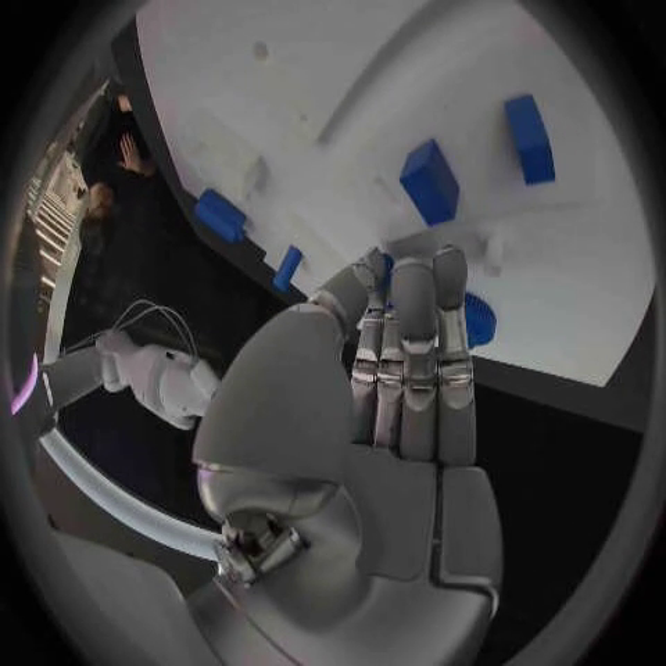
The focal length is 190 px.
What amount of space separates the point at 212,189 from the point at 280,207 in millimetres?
110

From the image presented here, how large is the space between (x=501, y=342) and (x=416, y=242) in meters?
0.111

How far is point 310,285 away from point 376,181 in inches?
7.63

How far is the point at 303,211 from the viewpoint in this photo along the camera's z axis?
14.3 cm

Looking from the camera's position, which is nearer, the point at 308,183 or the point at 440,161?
the point at 440,161

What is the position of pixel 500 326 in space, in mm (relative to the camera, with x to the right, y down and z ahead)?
(132, -4, 118)

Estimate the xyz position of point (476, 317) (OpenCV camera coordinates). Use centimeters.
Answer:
(9.9, -0.9, 11.2)

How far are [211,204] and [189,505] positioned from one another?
182.6 cm

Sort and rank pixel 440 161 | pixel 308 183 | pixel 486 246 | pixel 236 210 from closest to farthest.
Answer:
pixel 440 161
pixel 486 246
pixel 308 183
pixel 236 210

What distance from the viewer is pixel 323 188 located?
0.110m

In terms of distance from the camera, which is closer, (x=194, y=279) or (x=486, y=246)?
(x=486, y=246)

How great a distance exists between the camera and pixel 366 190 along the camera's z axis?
0.093 m

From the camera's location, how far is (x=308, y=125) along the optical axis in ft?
0.234

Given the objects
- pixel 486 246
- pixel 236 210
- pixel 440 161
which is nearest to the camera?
pixel 440 161

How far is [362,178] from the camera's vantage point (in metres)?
0.087

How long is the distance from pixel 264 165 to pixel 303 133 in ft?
0.170

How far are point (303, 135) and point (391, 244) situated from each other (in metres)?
0.079

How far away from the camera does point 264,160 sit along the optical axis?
109mm

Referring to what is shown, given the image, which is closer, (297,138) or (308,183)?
(297,138)

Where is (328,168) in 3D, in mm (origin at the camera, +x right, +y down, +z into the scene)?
(-5, -77, 94)

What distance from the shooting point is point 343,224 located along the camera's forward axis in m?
0.132

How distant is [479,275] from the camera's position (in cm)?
9.6

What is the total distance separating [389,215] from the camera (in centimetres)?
10.0
